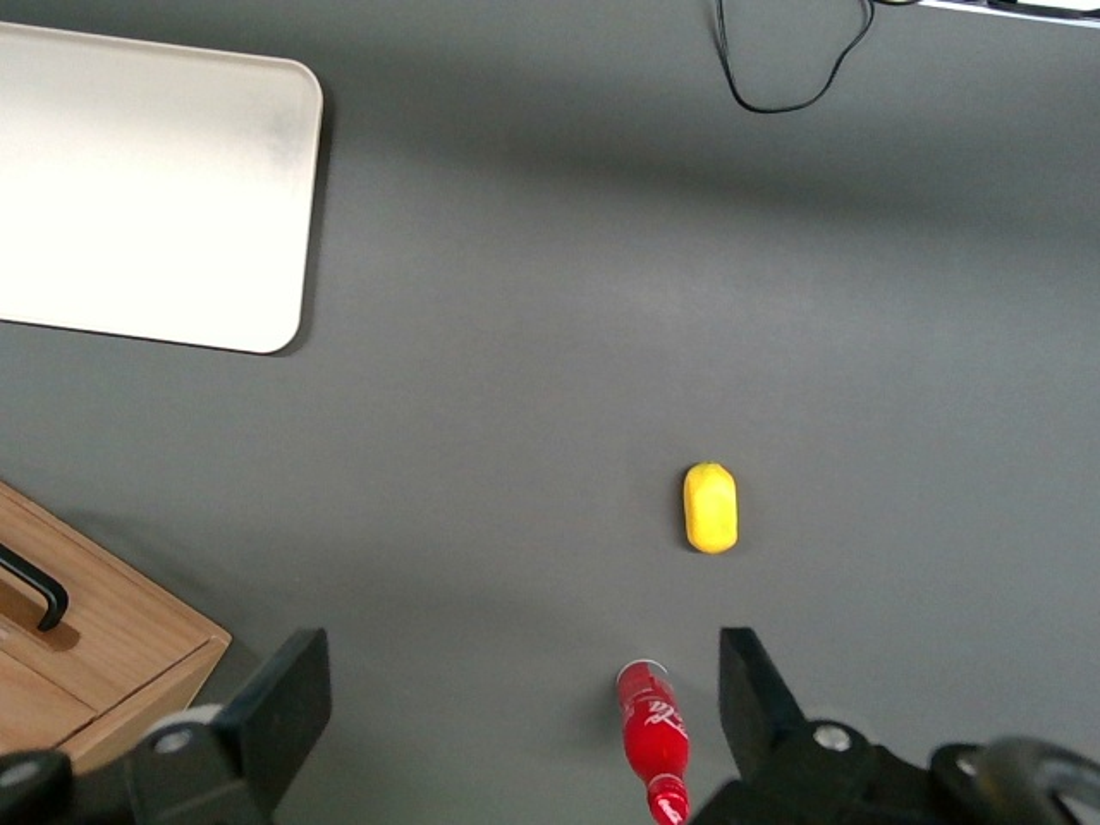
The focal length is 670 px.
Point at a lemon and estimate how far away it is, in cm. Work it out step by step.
Location: (708, 509)
Edges: (706, 461), (714, 553)
Apparent size = √((714 - 706)² + (553 - 461)²) = 92 px
True size ≈ 8.4 cm
Distance from the camera = focal length · true size / apparent size = 670 · 8.4 / 92 = 61.2 cm
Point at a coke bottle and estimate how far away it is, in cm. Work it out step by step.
Location: (652, 741)
Edges: (626, 751), (688, 735)
Apparent size = √((688 - 626)² + (751 - 735)²) = 64 px
True size ≈ 5.0 cm
Distance from the camera = focal length · true size / apparent size = 670 · 5.0 / 64 = 52.3 cm
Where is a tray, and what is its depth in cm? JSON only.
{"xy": [155, 189], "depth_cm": 61.1}
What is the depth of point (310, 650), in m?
0.129
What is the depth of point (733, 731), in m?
0.123
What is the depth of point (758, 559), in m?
0.634
